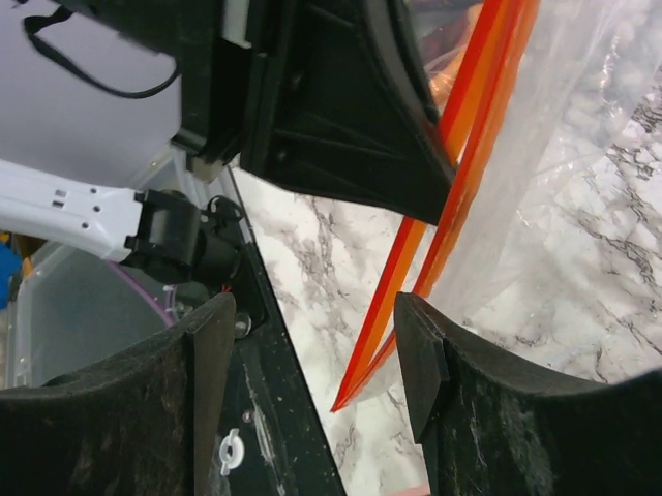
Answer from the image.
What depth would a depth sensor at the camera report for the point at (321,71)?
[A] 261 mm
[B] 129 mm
[B]
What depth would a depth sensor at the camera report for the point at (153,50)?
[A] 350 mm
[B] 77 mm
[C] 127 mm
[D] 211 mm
[C]
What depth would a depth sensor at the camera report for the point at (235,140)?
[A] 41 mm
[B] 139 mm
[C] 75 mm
[B]
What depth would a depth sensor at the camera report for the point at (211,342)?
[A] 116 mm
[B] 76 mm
[A]
